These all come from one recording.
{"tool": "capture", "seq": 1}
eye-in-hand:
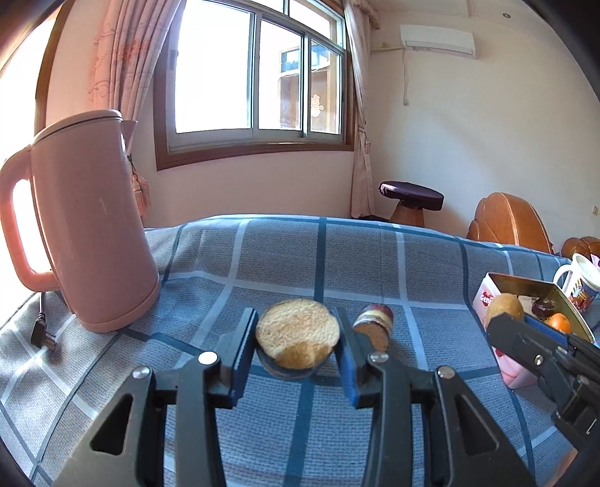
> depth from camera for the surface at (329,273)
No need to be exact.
27 centimeters.
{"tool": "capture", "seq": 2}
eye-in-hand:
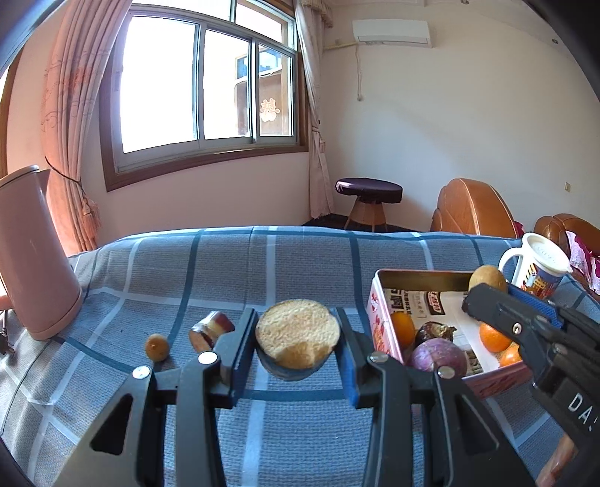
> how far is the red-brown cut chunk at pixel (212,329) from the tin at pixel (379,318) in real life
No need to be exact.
15 centimeters.
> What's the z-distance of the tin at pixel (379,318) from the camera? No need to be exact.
20 centimeters.
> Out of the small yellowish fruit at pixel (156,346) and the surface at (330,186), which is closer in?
The small yellowish fruit at pixel (156,346).
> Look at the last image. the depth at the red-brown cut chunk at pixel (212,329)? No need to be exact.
19 centimeters.
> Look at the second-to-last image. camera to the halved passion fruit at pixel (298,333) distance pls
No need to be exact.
9 centimeters.
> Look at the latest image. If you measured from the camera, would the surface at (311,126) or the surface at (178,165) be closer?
The surface at (178,165).
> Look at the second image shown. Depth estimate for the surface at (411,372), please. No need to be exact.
7 centimeters.
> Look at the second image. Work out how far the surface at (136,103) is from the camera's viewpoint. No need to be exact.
77 centimeters.
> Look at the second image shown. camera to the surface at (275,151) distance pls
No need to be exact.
173 centimeters.
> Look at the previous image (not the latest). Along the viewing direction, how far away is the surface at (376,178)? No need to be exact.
232 centimeters.
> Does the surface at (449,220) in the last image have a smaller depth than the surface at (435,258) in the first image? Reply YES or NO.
NO.
